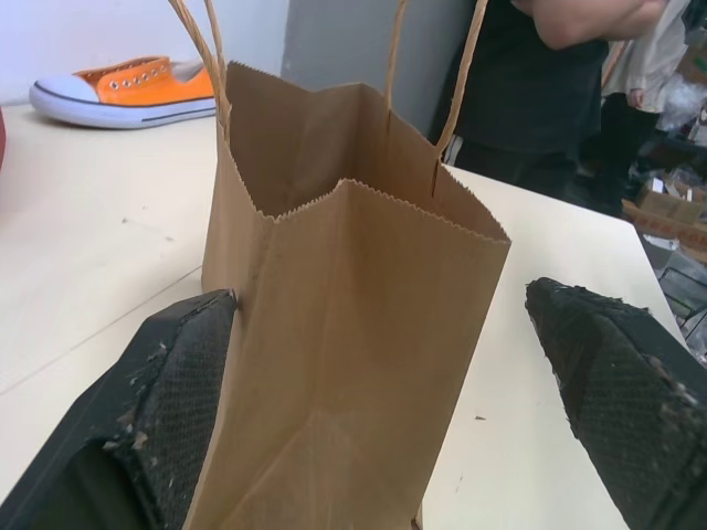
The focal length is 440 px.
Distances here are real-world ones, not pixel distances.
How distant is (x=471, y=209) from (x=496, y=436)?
16.0 centimetres

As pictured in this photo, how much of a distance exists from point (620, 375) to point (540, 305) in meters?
0.03

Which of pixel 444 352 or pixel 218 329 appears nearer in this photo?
pixel 218 329

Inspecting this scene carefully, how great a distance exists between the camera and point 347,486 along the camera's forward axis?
0.17 meters

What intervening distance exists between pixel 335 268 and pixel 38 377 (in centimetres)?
19.4

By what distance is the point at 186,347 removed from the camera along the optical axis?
0.07 metres

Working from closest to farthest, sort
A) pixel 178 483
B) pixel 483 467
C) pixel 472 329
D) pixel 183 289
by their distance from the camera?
pixel 178 483, pixel 472 329, pixel 483 467, pixel 183 289

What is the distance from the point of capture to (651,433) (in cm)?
6.3

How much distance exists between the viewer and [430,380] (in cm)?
14.4

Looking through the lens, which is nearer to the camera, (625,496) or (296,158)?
(625,496)

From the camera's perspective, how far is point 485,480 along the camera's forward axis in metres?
0.22

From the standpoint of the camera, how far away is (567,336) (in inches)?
3.32

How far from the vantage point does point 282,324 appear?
11.3 cm

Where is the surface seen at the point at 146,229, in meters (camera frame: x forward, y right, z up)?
(0.357, -0.171, 0.032)

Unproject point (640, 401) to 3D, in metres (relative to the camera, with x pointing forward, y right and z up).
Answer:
(0.065, 0.043, -0.020)

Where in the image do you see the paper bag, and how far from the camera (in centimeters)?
[355,331], 14.2 centimeters

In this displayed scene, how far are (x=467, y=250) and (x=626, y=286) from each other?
16.14 inches

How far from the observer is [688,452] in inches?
2.27
